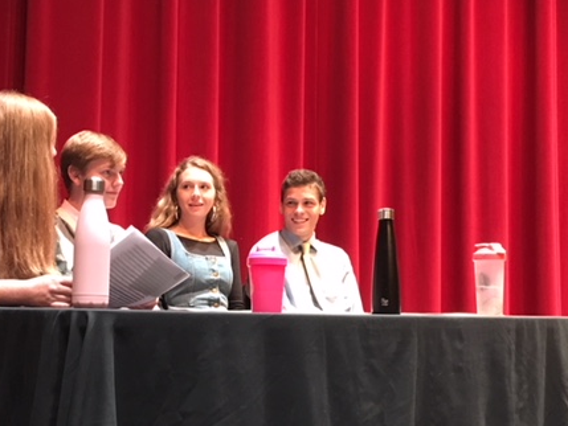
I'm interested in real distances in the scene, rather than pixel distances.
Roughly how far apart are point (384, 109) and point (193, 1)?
3.69ft

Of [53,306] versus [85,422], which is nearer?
[85,422]

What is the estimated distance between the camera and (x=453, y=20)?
4455 mm

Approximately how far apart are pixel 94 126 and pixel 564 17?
8.79 feet

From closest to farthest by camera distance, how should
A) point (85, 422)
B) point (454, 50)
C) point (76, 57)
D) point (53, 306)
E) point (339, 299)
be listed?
point (85, 422)
point (53, 306)
point (339, 299)
point (76, 57)
point (454, 50)

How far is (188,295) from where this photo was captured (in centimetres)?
264

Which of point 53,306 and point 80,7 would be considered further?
point 80,7

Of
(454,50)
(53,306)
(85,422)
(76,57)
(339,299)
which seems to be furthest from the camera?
(454,50)

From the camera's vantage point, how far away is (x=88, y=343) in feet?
3.39

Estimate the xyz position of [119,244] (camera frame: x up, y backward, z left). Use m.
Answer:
(-0.05, -1.27, 0.26)

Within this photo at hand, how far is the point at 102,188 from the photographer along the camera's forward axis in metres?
1.28

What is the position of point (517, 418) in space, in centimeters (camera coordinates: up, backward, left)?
(-38, -150, -42)

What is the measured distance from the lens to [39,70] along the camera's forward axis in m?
3.42

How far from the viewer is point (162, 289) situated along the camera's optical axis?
136cm

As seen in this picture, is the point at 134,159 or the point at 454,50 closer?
the point at 134,159

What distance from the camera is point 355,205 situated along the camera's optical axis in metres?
4.05

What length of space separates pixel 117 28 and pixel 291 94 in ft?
2.99

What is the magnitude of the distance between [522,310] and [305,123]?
151 cm

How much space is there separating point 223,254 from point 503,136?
7.02 ft

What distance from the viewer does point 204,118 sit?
378 centimetres

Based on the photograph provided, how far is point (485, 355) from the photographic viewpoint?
1.42m

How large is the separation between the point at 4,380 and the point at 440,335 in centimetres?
69

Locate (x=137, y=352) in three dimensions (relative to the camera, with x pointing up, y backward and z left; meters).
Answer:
(-0.19, -1.09, 0.20)
